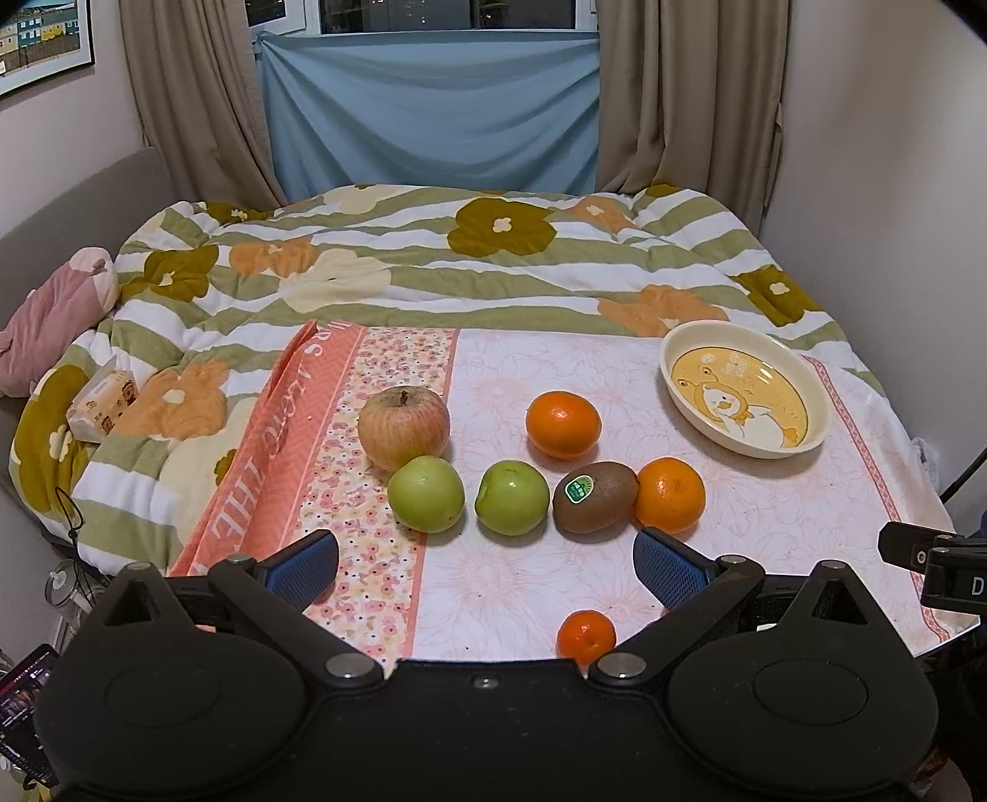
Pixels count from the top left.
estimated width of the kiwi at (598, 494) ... 64 millimeters.
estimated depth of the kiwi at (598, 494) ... 312 millimeters.
